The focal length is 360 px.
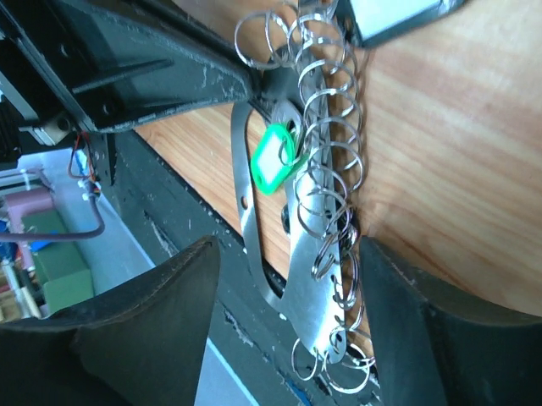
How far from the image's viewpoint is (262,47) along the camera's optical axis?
166mm

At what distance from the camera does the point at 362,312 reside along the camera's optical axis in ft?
0.527

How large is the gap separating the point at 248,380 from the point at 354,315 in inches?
5.59

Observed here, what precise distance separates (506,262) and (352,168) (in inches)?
2.48

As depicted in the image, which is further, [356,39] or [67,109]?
[67,109]

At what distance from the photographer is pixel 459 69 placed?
0.339ft

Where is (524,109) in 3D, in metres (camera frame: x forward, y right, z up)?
(0.093, 0.069, 0.025)

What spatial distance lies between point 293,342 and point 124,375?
15.8cm

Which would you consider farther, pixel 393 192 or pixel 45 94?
pixel 45 94

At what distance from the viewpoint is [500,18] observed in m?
0.092

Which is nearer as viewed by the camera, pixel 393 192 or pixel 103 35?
pixel 393 192

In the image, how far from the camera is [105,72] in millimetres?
169

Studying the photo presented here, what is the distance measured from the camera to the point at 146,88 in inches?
6.78

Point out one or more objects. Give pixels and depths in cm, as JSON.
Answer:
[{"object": "flat metal strip", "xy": [308, 271], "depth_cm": 17.5}, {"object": "green tag", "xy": [273, 156], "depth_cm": 16.9}]

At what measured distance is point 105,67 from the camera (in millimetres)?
169

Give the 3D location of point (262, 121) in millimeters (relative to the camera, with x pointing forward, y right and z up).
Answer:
(181, -4, 41)

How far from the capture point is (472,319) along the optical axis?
0.061 metres

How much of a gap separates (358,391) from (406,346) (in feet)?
0.360
